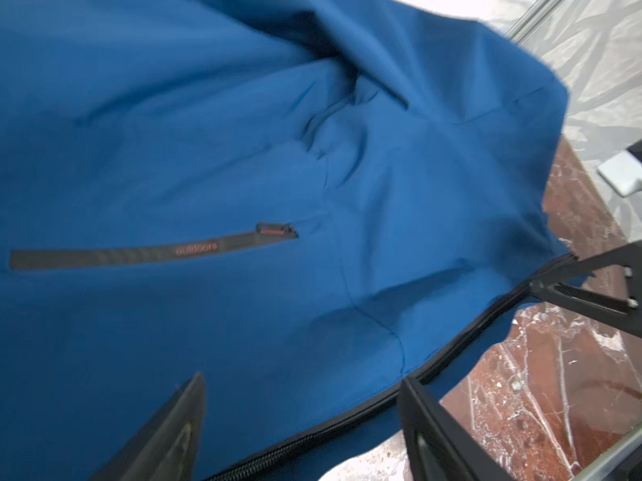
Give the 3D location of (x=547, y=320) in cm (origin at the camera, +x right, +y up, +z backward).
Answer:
(28.7, -9.6, -36.7)

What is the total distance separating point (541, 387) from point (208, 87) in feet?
1.478

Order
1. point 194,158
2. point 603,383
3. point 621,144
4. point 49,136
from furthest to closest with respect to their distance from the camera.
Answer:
point 621,144 → point 603,383 → point 194,158 → point 49,136

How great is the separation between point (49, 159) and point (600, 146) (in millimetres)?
904

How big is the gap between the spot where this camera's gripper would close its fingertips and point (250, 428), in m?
0.095

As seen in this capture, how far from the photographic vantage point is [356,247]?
0.236 meters

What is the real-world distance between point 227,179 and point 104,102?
0.090m

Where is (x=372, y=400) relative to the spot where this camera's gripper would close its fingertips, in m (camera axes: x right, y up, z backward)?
(0.042, -0.050, -0.092)

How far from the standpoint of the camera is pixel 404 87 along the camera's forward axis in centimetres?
25.1

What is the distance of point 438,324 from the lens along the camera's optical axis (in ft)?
0.727

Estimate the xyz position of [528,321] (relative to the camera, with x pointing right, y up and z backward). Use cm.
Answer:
(25.4, -9.3, -35.2)

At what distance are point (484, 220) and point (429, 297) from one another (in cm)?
12.4

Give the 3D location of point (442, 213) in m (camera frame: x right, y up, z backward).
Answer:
(0.119, 0.025, -0.277)

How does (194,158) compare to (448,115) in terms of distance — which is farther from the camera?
(448,115)

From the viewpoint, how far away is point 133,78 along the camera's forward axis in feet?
0.584

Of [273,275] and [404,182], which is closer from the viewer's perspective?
[273,275]

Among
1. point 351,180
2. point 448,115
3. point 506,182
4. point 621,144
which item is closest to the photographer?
point 351,180

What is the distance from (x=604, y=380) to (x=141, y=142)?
0.572 metres

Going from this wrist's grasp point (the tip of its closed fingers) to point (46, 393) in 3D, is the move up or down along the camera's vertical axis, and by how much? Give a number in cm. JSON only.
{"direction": "down", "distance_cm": 2.5}

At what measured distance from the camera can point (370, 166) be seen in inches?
9.70

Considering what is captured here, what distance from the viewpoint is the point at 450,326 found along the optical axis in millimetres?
227

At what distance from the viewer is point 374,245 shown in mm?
242

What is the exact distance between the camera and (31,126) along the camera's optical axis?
0.477 ft

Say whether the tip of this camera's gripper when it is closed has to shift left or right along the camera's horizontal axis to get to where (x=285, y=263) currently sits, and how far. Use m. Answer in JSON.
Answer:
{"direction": "left", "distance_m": 0.021}

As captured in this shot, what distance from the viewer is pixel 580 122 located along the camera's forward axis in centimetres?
64.4

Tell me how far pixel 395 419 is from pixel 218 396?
0.372 feet

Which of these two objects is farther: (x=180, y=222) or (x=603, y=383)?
(x=603, y=383)
